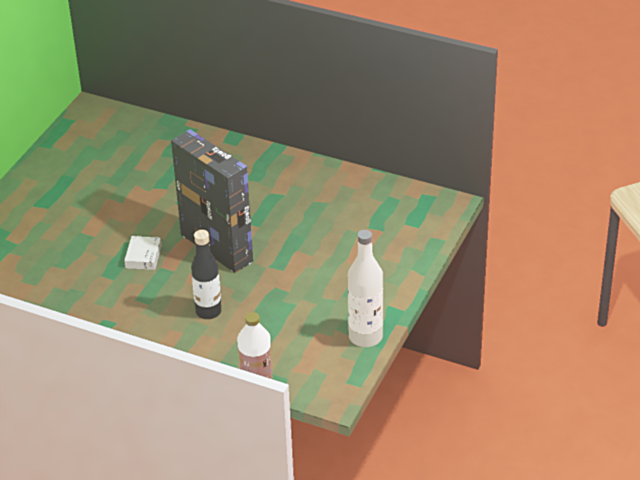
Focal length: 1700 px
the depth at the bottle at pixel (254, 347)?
358 centimetres.
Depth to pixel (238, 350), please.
363 centimetres.
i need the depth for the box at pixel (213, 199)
387 centimetres.
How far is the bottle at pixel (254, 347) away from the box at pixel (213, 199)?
45 centimetres.
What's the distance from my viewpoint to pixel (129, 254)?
399 centimetres.
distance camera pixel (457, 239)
404 centimetres.
